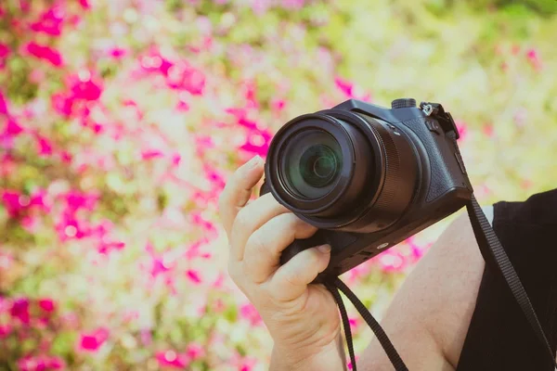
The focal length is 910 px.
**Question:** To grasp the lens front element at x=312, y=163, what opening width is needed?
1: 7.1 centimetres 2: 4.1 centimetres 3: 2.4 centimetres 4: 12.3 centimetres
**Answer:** 2: 4.1 centimetres

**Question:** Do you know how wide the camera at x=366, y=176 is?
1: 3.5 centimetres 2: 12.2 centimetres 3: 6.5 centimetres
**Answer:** 2: 12.2 centimetres

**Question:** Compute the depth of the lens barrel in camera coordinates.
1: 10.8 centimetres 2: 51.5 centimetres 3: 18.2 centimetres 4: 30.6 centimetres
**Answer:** 2: 51.5 centimetres

